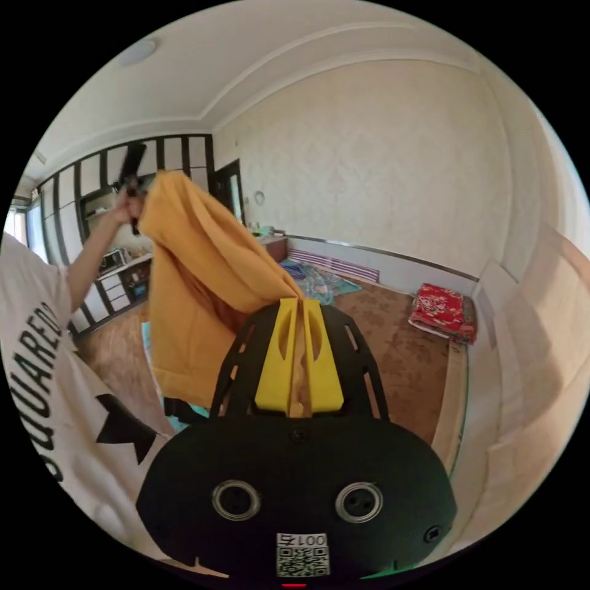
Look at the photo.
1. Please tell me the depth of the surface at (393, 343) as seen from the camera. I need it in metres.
1.07 metres from the camera.
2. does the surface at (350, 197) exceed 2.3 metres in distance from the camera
no
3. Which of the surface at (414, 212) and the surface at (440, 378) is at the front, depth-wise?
The surface at (440, 378) is nearer the lens.
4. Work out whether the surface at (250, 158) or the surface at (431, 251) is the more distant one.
The farther one is the surface at (250, 158).
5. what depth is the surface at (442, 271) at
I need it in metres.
1.32 metres or so.
